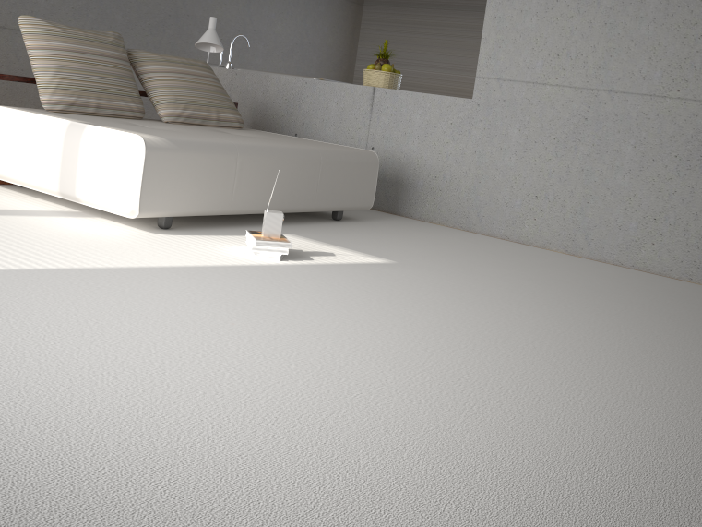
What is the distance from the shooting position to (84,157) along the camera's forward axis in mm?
4553

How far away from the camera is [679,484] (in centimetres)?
210

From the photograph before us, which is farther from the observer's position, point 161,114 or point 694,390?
point 161,114

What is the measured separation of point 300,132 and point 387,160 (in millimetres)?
984

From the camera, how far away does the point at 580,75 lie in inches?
221

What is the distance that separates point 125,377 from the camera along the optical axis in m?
2.35

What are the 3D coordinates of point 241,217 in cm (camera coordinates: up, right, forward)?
(31, -72, 543)

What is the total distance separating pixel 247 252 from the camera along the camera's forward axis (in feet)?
13.7

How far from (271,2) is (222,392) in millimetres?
8716

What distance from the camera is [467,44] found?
10.7 m

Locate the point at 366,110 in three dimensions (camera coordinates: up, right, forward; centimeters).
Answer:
(128, 13, 676)

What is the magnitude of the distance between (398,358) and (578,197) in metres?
3.30

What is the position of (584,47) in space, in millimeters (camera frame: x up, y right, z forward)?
(1523, 1655, 5576)

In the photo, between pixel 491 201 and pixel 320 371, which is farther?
pixel 491 201

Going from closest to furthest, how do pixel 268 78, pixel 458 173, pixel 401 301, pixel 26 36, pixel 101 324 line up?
pixel 101 324 < pixel 401 301 < pixel 26 36 < pixel 458 173 < pixel 268 78

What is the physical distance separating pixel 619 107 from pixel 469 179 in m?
1.28

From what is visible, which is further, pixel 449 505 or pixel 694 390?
pixel 694 390

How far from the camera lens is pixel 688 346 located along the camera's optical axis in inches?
140

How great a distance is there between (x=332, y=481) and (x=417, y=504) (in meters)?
0.20

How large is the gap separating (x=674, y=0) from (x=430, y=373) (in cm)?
374

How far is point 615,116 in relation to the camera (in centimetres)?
549

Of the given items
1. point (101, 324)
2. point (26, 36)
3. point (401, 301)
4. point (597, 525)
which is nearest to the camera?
point (597, 525)

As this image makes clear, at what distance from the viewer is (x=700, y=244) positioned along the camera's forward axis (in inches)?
206
